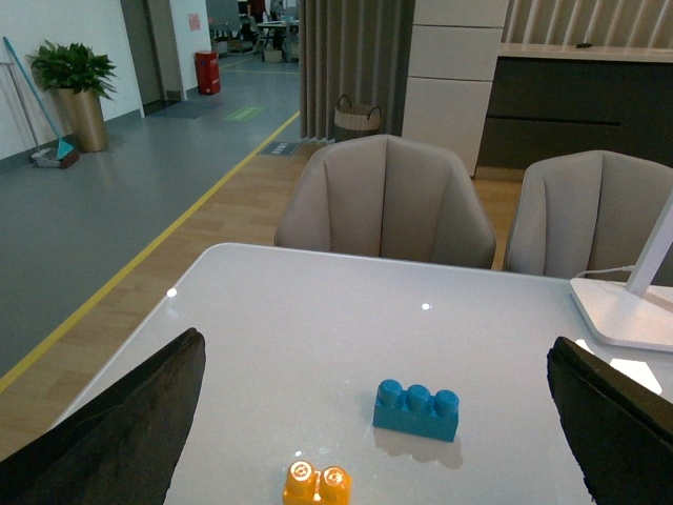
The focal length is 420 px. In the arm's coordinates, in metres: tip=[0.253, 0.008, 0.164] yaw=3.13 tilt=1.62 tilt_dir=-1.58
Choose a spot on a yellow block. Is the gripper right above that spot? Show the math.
Yellow block: at (317, 484)
Where the gripper would land: below the image
Error right in the image: about -0.019 m
Error up in the image: about 0.169 m
Image right, in the arm's axes = (cos(yaw), sin(yaw)) = (cos(3.13), sin(3.13)) = (-1.000, 0.012)
Image up, in the arm's axes = (-sin(yaw), cos(yaw)) = (-0.012, -1.000)
Move = error right * image right + error up * image up = -0.019 * (-1.000, 0.012) + 0.169 * (-0.012, -1.000) = (0.017, -0.169) m
New position = tip + move = (0.253, 0.008) + (0.017, -0.169) = (0.270, -0.161) m
Length of the move = sqrt(0.017^2 + (-0.169)^2) = 0.170 m
Lined up (within 0.02 m)? 0.170 >= 0.02, so no
